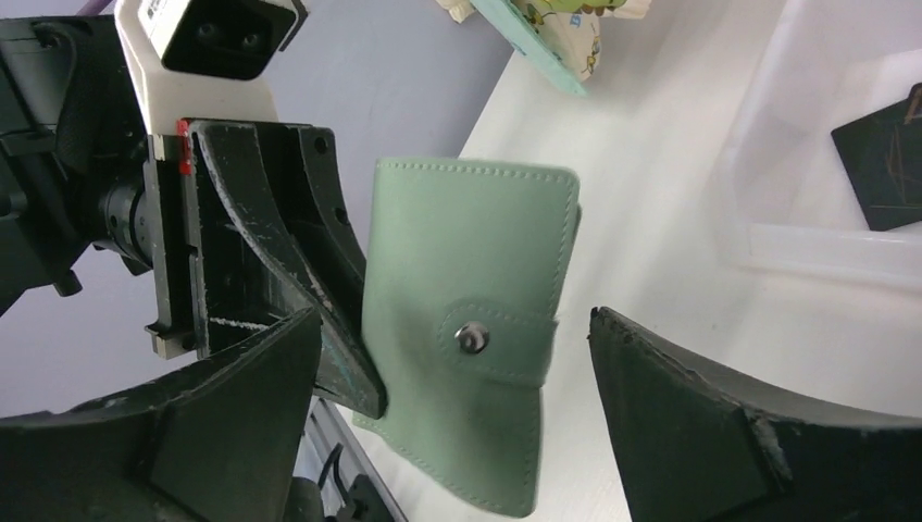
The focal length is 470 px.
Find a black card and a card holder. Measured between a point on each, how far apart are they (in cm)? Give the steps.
Black card: pixel (886, 163), depth ≈ 27.8 cm
Card holder: pixel (468, 250), depth ≈ 14.2 cm
Gap across the image ≈ 25.8 cm
Depth gap = 27.8 - 14.2 = 13.6 cm
Distance = √(gap across the image² + depth gap²) = √(25.8² + 13.6²) = 29.2 cm
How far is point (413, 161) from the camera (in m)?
0.15
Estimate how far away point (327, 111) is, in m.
0.66
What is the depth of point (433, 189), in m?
0.15
